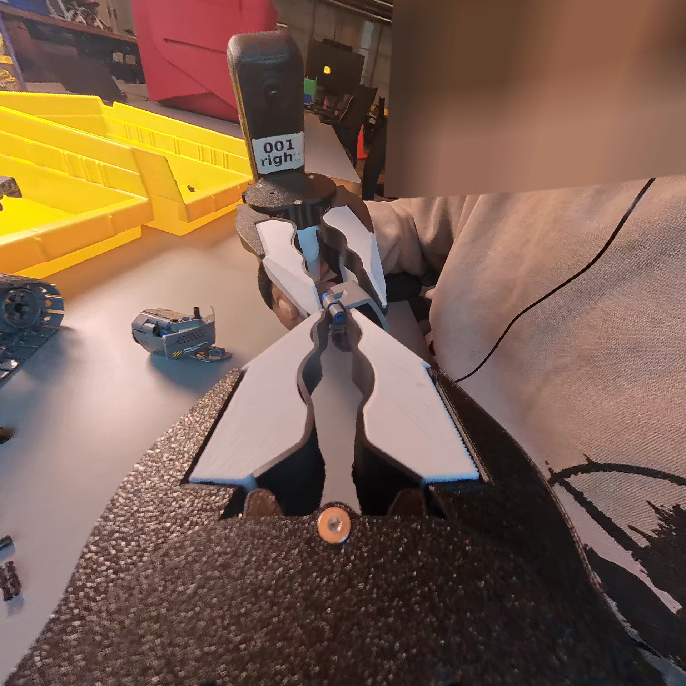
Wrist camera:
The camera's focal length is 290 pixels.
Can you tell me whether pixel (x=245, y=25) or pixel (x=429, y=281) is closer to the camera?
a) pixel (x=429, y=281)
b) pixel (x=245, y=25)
a
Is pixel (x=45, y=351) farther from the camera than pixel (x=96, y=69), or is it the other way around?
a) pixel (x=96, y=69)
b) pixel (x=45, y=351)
a
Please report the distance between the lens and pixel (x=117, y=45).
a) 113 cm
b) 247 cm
b
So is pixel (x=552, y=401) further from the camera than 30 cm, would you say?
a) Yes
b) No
b
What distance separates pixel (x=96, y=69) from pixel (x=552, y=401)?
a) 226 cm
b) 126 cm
b
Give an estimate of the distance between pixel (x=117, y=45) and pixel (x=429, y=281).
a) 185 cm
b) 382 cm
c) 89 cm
b
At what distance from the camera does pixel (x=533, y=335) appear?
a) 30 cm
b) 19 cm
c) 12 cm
b
